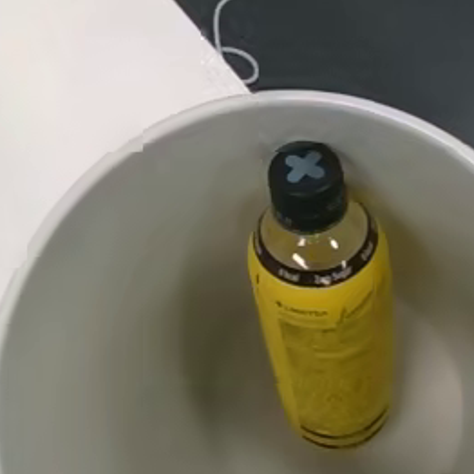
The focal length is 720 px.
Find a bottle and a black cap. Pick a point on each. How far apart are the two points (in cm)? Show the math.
Bottle: pixel (321, 283), depth ≈ 29.4 cm
Black cap: pixel (303, 185), depth ≈ 27.6 cm
Offset across the image ≈ 4.2 cm
Depth offset = 29.4 - 27.6 = 1.8 cm
Distance = √(offset across the image² + depth offset²) = √(4.2² + 1.8²) = 4.6 cm
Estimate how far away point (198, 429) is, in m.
0.411
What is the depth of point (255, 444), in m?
0.428
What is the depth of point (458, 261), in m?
0.311
